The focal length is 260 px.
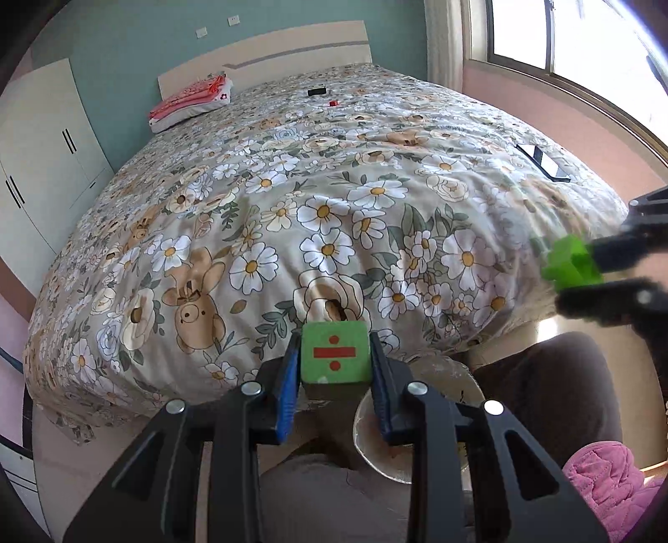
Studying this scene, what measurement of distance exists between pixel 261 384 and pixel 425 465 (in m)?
0.058

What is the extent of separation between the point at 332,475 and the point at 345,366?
1.009ft

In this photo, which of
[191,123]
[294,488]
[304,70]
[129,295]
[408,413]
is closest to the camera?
[408,413]

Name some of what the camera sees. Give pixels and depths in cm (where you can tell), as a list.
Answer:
- pink garment (605, 480)
- flowered bed (334, 188): 37.4 cm
- green brick (572, 262)
- green cube (335, 353): 10.5 cm

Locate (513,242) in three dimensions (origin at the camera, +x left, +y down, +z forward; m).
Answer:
(-0.236, -0.048, 0.281)

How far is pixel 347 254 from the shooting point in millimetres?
297

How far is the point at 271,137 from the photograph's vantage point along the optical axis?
600 mm

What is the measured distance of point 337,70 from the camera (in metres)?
1.463

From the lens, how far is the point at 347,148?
490 millimetres

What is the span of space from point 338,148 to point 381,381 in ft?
1.694

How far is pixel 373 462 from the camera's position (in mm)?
392

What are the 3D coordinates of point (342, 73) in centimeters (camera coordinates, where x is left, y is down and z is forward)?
(-3.6, -143.4, 137.5)

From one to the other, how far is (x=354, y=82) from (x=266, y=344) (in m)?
1.441

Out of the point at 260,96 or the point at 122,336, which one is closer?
the point at 122,336

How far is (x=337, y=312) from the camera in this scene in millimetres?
288

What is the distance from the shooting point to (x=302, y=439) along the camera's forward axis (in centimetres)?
60.6

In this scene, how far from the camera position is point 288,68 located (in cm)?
151.1

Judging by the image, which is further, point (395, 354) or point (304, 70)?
point (304, 70)
